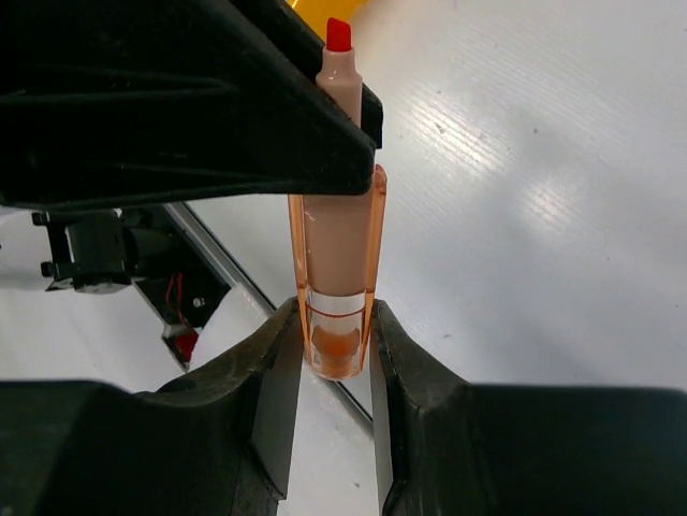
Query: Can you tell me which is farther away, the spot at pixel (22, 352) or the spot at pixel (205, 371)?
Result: It's the spot at pixel (22, 352).
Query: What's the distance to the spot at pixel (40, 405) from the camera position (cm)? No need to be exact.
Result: Depth: 3 cm.
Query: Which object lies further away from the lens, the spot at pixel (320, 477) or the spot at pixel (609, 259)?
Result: The spot at pixel (320, 477), by depth.
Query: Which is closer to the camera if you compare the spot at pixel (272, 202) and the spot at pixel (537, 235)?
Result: Going with the spot at pixel (537, 235).
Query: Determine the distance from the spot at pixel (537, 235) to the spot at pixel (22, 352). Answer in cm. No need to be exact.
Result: Around 81 cm.
